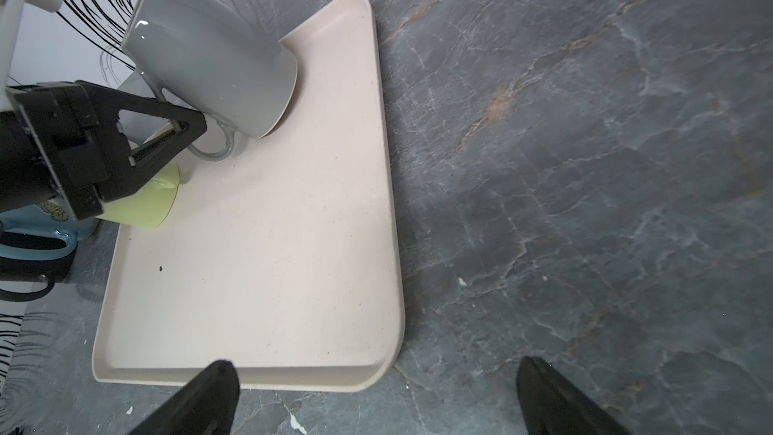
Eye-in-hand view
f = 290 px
* **axial distance tip to the beige tray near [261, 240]:** 13.9 cm.
* **side shift to align with the beige tray:** 9.6 cm to the left.
* **tool tip to the grey mug along axis:** 16.8 cm.
* **sideways alignment to the grey mug:** 12.1 cm to the left.
